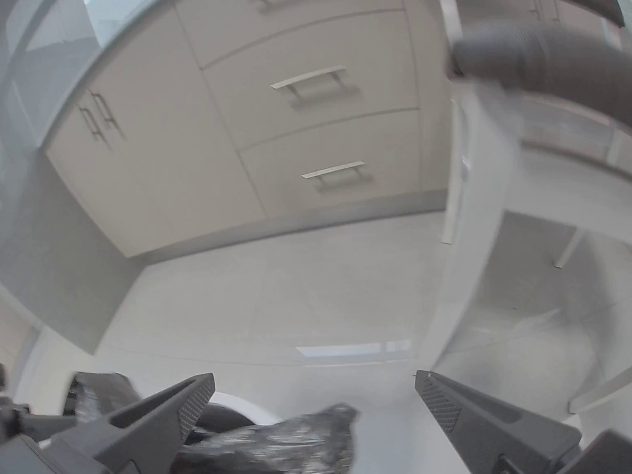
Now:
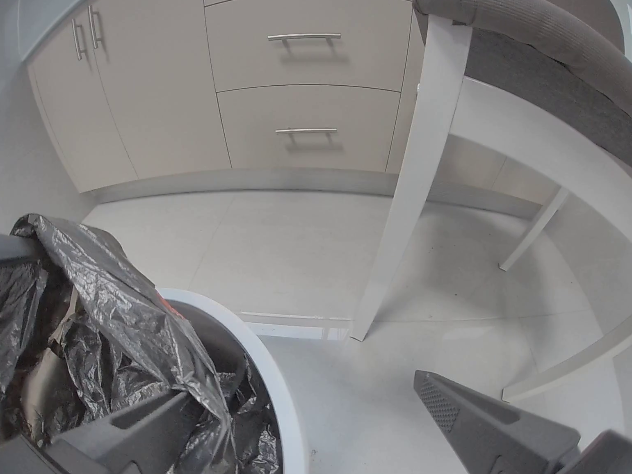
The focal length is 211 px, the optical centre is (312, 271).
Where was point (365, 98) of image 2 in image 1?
[384, 124]
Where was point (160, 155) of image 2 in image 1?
[198, 216]
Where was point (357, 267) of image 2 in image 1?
[410, 299]
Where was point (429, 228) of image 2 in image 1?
hidden
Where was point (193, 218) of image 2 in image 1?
[241, 271]
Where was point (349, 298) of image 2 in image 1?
[408, 334]
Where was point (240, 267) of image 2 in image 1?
[295, 317]
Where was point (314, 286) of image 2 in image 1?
[371, 326]
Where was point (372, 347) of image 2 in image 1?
hidden
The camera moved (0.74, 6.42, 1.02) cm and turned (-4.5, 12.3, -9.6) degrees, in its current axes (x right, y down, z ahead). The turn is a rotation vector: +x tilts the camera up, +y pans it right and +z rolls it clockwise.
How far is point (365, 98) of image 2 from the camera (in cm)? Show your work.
Same point in image 1: (384, 124)
Lens distortion: too large to triangulate
Depth by eye ≈ 40.9 cm
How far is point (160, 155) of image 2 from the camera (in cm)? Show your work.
Same point in image 1: (198, 216)
Lens distortion: too large to triangulate
Depth by eye ≈ 52.4 cm
